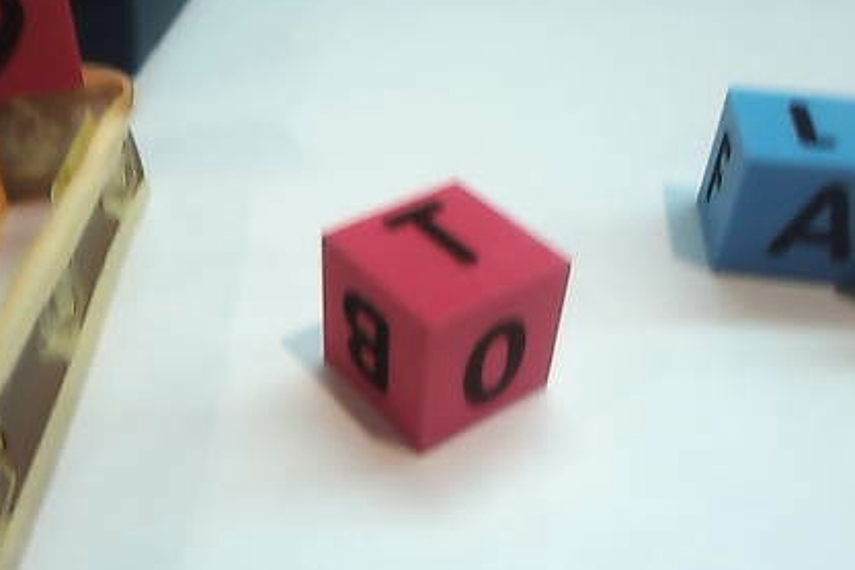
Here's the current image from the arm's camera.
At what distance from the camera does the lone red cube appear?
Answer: ~23.8 cm.
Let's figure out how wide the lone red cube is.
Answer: ~7.9 cm.
